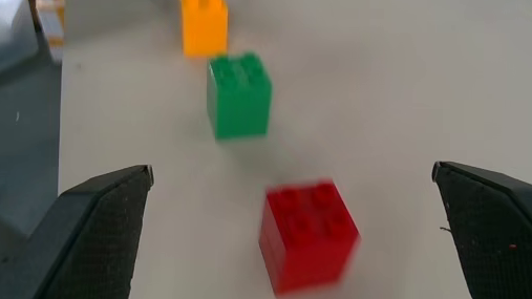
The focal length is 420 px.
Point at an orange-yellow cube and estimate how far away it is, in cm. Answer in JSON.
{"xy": [203, 18], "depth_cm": 28.3}
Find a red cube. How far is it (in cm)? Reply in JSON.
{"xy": [307, 236], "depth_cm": 15.3}
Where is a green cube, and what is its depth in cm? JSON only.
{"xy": [239, 95], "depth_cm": 22.3}
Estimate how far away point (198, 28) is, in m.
0.29
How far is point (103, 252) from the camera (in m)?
0.07
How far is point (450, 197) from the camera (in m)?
0.10
